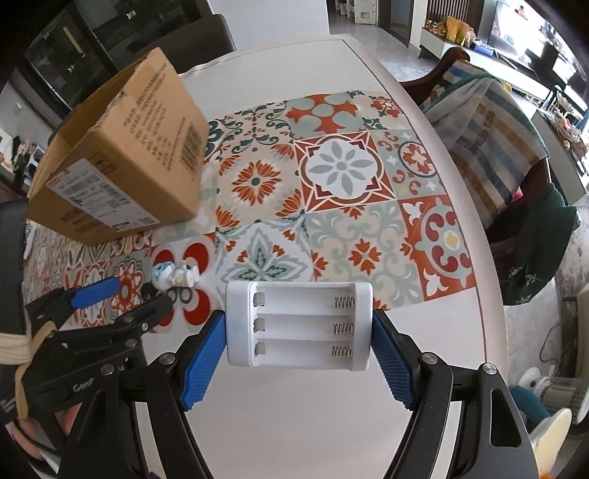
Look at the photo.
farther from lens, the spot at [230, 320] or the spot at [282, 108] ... spot at [282, 108]
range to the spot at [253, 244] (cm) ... 20.6
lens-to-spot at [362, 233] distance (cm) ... 19.5
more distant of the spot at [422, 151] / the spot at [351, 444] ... spot at [422, 151]
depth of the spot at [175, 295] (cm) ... 20.3
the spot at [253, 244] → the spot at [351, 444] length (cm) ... 20.5
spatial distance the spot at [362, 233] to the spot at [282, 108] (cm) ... 20.3
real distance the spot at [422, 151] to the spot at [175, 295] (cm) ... 30.9
